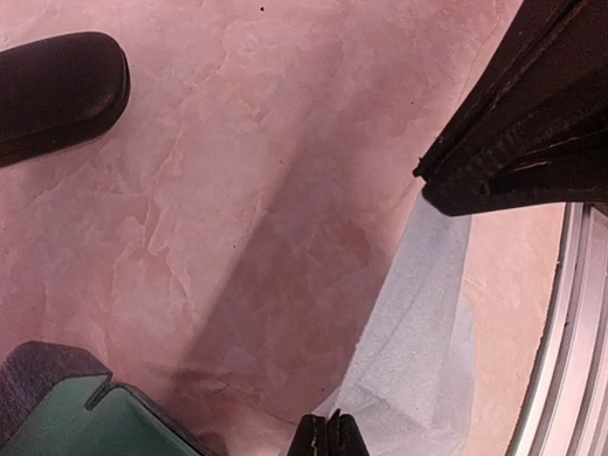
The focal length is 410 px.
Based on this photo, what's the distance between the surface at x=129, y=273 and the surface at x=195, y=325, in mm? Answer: About 40 millimetres.
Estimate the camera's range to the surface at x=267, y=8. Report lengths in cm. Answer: About 24.9 centimetres.
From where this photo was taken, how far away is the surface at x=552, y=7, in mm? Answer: About 69 millimetres.
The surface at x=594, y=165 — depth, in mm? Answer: About 90 millimetres.
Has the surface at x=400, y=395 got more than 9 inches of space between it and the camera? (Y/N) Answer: N.
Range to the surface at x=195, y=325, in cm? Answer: About 17.9 centimetres.
